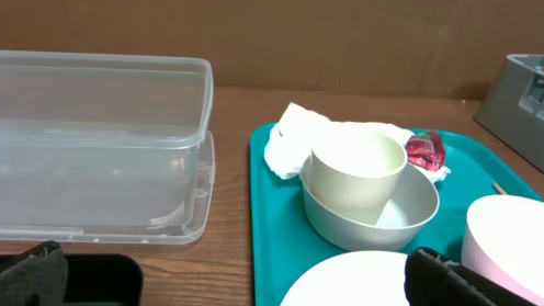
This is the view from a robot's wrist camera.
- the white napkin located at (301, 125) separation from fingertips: 0.365 meters
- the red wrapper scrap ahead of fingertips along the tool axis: 0.284 meters
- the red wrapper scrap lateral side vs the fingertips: right
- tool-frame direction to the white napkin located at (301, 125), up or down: down
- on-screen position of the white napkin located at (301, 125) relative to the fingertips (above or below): above
